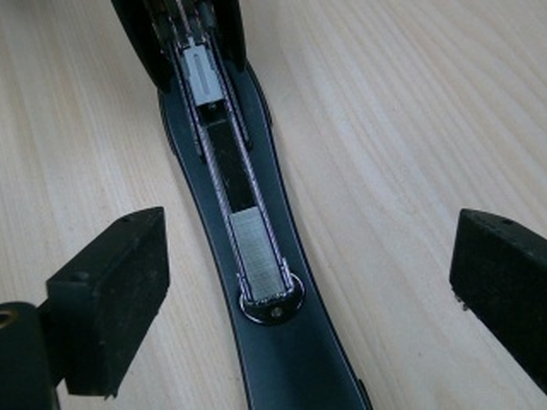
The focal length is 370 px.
- Straight-line distance, the surface at (x=111, y=380) to the surface at (x=542, y=52)? I need it in m.
- 0.257 m.
- What distance is the surface at (x=7, y=335) from the camera at? I need it in m.
- 0.058 m.
- Any idea how far the surface at (x=7, y=335) is from the surface at (x=503, y=98)? I need it in m.
- 0.232 m.
- So is the surface at (x=327, y=257) further from the camera than 0.4 m, would you say? Yes or no?
- No.
- Measure the surface at (x=195, y=250) to the surface at (x=327, y=257), straight line. I need it in m.
- 0.064 m.
- For this image, determine the depth of the surface at (x=195, y=250). I need it in m.
- 0.181 m.
- How far into the scene is the surface at (x=542, y=52), counting from the camera? I need it in m.
- 0.207 m.
